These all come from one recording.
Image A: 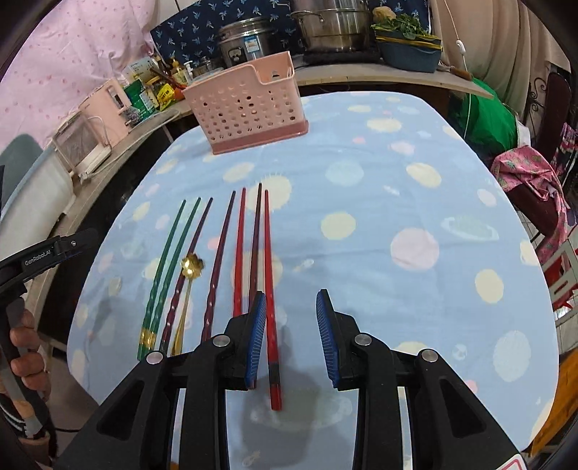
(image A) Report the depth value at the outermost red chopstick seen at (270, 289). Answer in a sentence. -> The depth is 19.6 centimeters.
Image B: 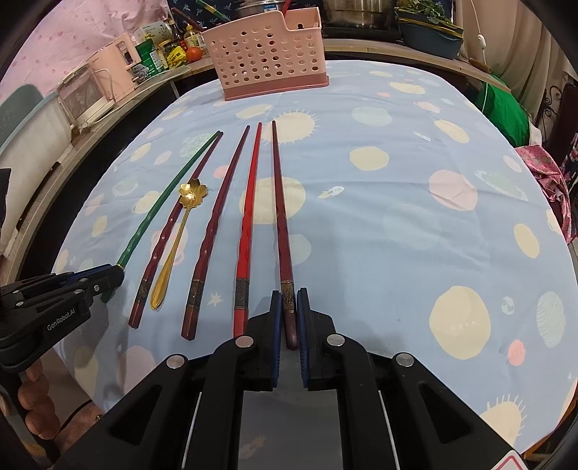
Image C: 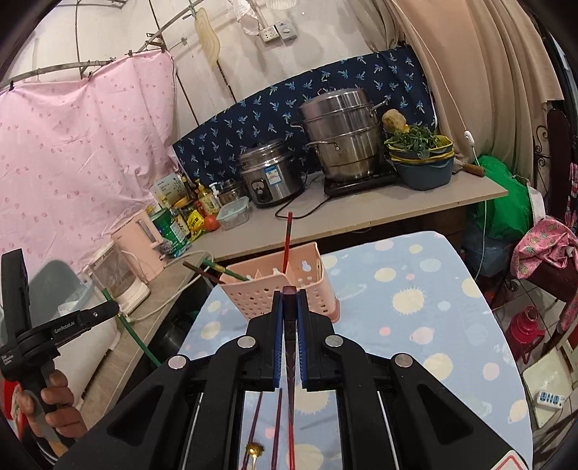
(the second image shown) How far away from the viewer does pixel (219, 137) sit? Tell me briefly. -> Around 24.4 centimeters.
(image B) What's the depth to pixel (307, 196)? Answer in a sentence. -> Its depth is about 16.7 centimeters.
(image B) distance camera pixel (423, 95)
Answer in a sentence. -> Pixel (423, 95) sits about 24.7 centimeters away.
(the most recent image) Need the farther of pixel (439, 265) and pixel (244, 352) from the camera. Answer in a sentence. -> The farther one is pixel (439, 265).
